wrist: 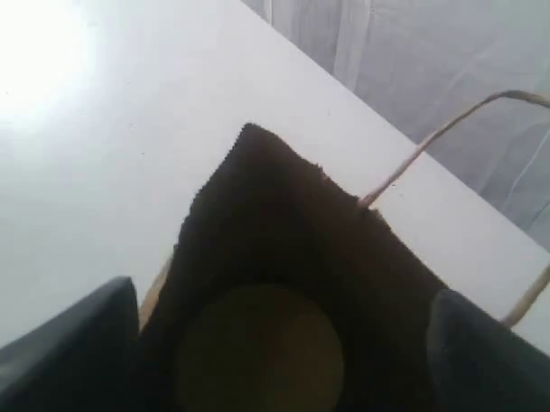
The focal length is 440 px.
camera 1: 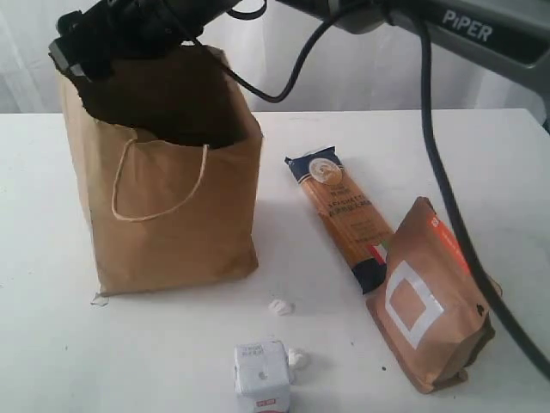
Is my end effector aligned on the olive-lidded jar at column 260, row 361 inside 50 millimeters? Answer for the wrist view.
no
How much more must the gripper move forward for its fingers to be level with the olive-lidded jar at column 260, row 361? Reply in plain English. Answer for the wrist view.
Approx. 92 millimeters.
